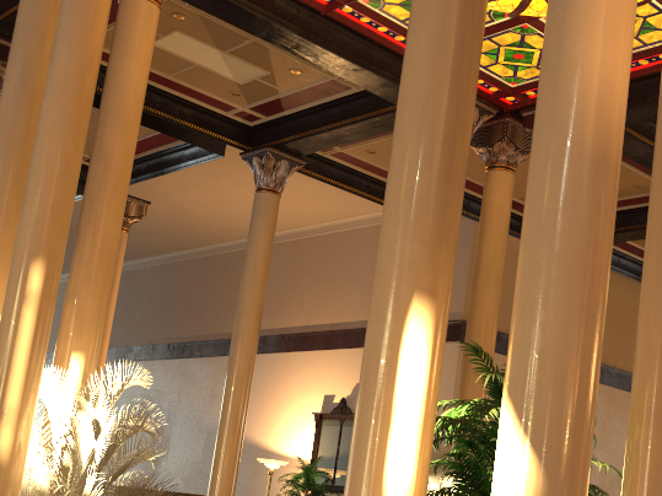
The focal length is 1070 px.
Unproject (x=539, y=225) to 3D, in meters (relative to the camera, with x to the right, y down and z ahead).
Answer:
(0.78, -0.08, 3.98)

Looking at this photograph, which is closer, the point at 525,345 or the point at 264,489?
the point at 525,345

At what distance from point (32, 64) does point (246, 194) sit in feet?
31.1

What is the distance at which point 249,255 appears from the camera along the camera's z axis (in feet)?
46.6

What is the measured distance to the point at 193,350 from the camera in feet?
70.4

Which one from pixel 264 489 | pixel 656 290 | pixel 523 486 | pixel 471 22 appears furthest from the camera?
pixel 264 489

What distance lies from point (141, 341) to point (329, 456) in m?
7.24

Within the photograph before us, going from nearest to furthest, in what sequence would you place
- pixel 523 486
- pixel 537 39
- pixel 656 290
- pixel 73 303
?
pixel 523 486
pixel 656 290
pixel 73 303
pixel 537 39

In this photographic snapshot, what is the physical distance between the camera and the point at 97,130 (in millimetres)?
9192

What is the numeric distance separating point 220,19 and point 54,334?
17169 mm

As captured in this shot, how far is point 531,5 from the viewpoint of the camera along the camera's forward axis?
30.3 ft

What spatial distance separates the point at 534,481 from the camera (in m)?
3.69

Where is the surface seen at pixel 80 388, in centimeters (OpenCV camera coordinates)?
(-198, 113, 863)

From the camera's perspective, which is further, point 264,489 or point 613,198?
point 264,489

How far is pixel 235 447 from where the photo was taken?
13594 mm

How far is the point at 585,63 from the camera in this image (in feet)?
13.4

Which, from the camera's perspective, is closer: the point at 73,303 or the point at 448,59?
the point at 448,59

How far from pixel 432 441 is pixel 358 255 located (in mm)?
13818

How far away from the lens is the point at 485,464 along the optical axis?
15.9 ft

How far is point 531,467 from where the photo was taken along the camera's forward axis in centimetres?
371

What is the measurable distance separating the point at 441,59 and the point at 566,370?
64.6 inches

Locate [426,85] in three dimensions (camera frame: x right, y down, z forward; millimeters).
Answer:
(417, -707, 4746)

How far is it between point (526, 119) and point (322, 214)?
7125 mm
